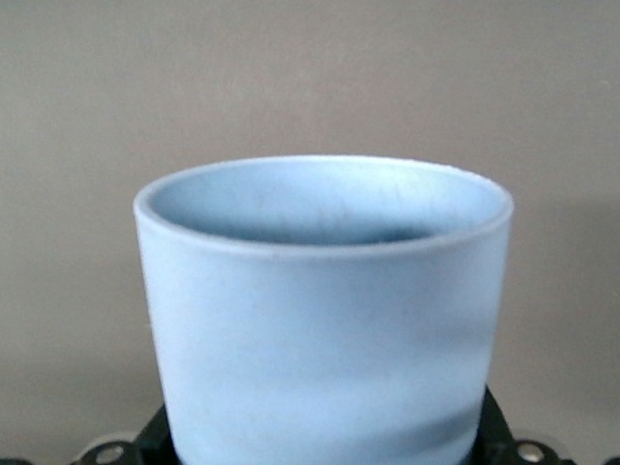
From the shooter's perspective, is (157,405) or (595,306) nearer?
(595,306)

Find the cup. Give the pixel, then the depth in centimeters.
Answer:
(324, 336), 9.1 centimeters

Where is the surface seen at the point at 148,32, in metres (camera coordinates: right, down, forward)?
(-0.112, -0.140, 0.376)

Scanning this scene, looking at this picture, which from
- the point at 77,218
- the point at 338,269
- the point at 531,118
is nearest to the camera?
the point at 338,269

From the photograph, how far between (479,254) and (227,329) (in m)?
0.049

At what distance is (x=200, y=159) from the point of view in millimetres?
379

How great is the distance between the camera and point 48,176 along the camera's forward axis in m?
0.432

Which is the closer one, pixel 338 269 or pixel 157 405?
pixel 338 269

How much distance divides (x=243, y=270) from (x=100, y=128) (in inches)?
14.08

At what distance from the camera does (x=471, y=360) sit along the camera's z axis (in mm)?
109

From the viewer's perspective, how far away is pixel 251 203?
14.9cm

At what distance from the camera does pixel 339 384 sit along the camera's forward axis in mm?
95

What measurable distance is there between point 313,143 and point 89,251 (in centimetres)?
20.5

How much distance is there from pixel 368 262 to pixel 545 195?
0.249 meters

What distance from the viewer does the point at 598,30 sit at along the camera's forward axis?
272 millimetres

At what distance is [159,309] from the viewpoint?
0.107m

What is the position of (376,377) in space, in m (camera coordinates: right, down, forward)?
(0.012, 0.026, 0.095)

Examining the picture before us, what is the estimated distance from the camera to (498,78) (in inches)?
11.68
